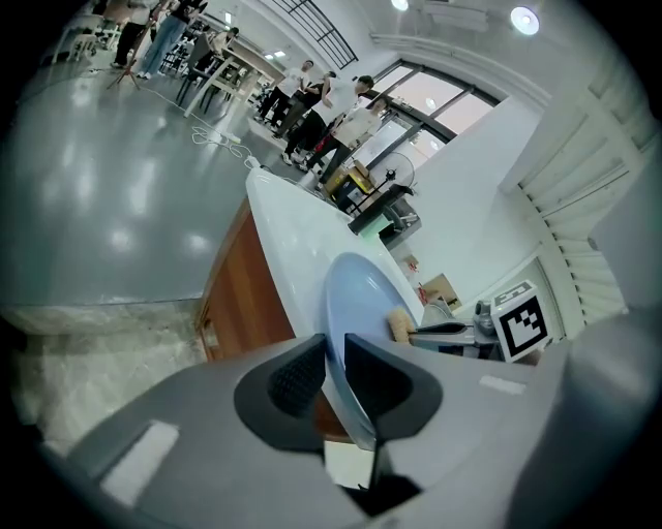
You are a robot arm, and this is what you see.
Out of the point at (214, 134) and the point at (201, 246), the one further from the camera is the point at (214, 134).
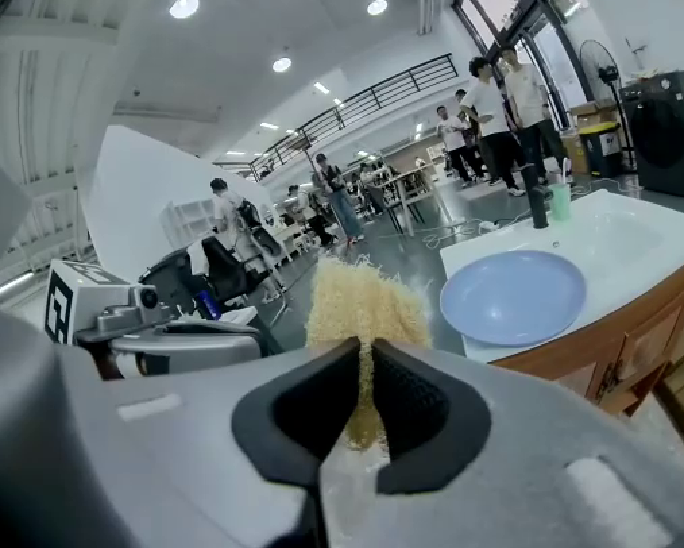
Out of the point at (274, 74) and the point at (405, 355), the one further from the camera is the point at (274, 74).
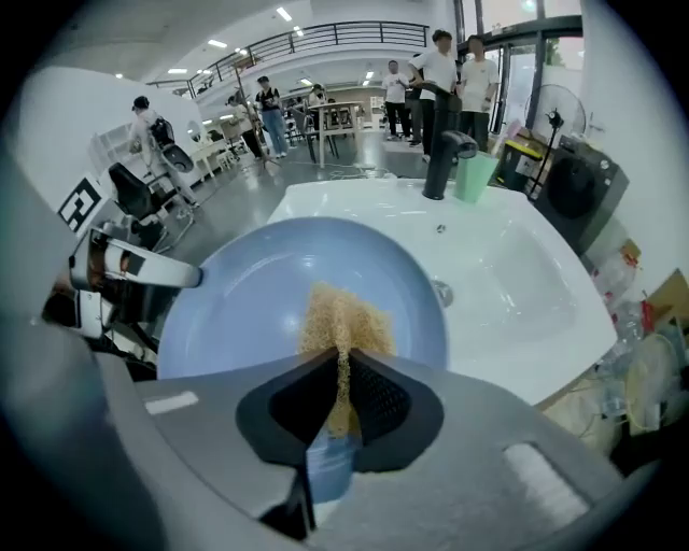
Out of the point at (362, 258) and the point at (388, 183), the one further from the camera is the point at (388, 183).
